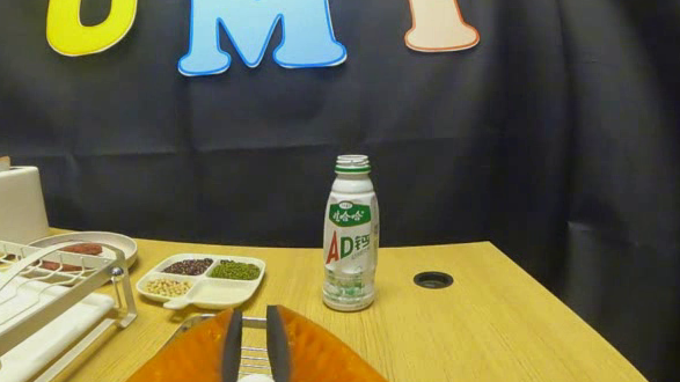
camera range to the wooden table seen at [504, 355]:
0.31m.
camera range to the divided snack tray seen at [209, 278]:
0.46m.
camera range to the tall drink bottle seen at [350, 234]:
0.40m.
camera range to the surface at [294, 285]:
0.50m.
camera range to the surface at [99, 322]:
0.33m.
